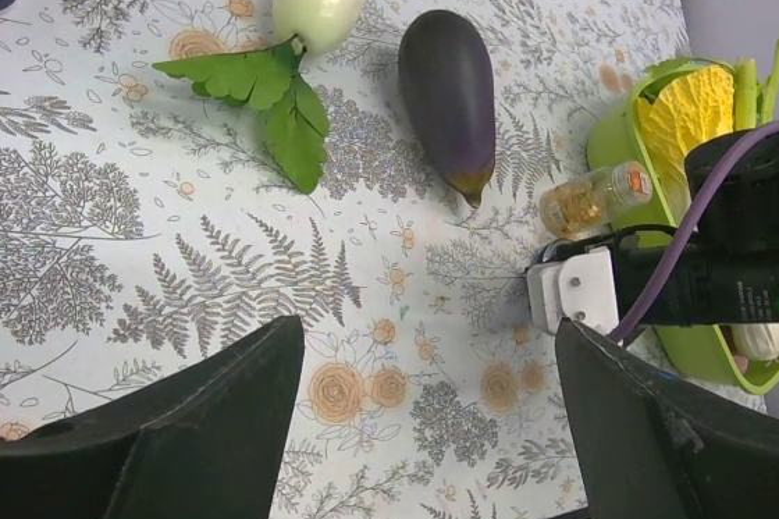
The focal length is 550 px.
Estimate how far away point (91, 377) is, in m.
0.279
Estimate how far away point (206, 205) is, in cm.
33.6
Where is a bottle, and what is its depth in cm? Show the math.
Position in the image: (582, 205)
Endpoints: (543, 221), (648, 177)
Apparent size = √((648 - 543)² + (221 - 177)²) = 114 px
True size ≈ 10.3 cm
Depth = focal length · true size / apparent size = 550 · 10.3 / 114 = 49.7 cm
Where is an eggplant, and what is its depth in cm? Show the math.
Position in the image: (447, 77)
Endpoints: (442, 9), (450, 185)
Apparent size = √((450 - 442)² + (185 - 9)²) = 176 px
True size ≈ 13.1 cm
Depth = focal length · true size / apparent size = 550 · 13.1 / 176 = 40.9 cm
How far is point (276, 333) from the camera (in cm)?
13.1
